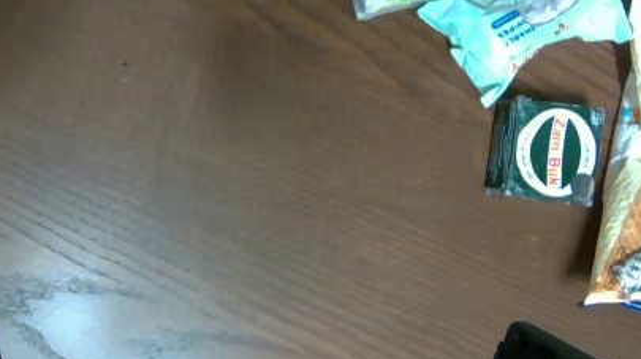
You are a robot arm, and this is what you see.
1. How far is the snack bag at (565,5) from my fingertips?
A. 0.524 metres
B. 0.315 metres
B
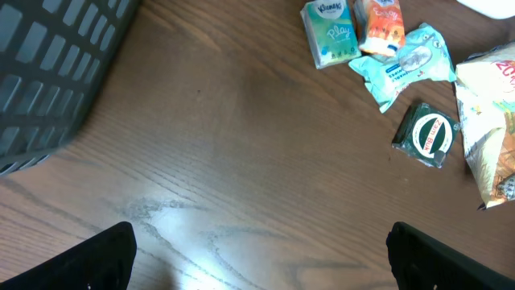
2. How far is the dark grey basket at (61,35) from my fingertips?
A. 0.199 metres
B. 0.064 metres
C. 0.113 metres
A
